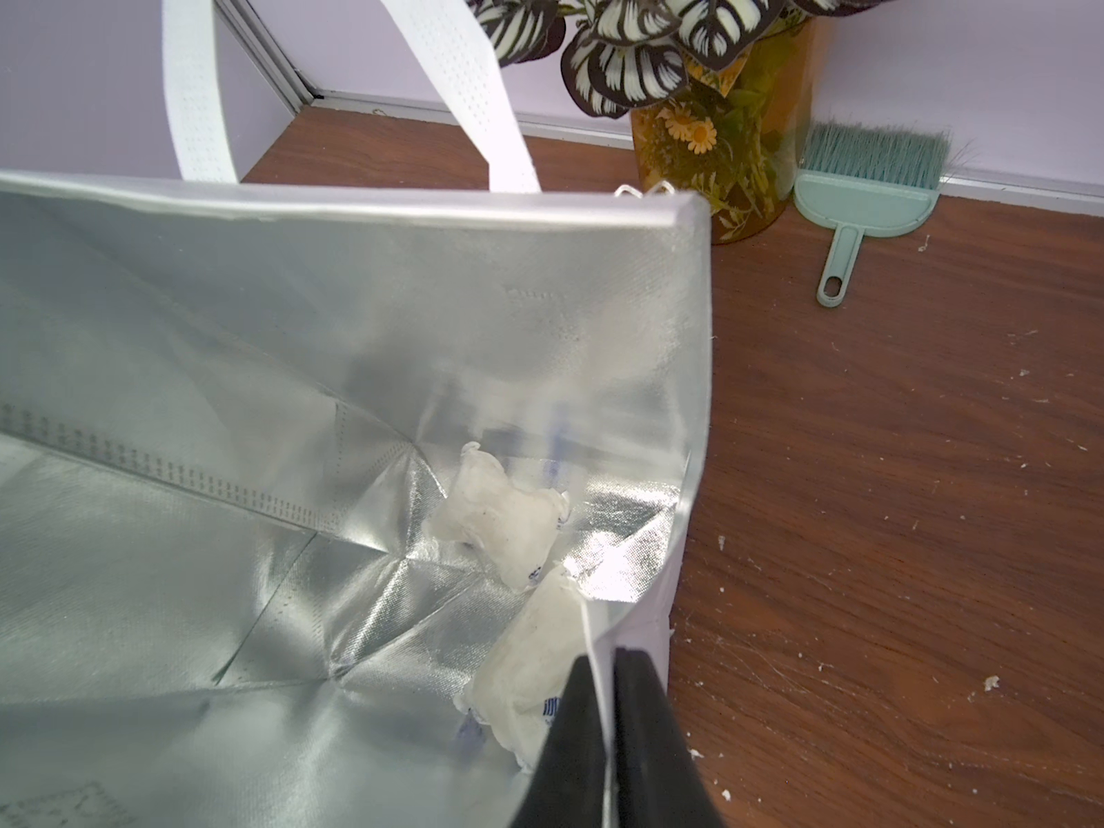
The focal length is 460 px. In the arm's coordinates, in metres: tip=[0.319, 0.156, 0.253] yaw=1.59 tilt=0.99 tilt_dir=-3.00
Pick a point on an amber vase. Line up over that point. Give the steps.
Amber vase: pixel (719, 142)
Spot straight below the gripper: (660, 694)
Gap right in the image ~ 0.072 m
Gap up in the image ~ 0.344 m
Image right, in the arm's axes = (cos(yaw), sin(yaw)) = (cos(1.59), sin(1.59)) = (-0.019, 1.000)
Image up, in the arm's axes = (-sin(yaw), cos(yaw)) = (-1.000, -0.019)
Move = gap right * image right + gap up * image up = 0.072 * (-0.019, 1.000) + 0.344 * (-1.000, -0.019) = (-0.345, 0.065) m
Goal = tip + move = (0.319, 0.156) + (-0.345, 0.065) = (-0.026, 0.221) m
Distance to move = sqrt((-0.345)**2 + 0.065**2) = 0.351 m
Lined up before moving (within 0.02 m)? 0.351 >= 0.02, so no
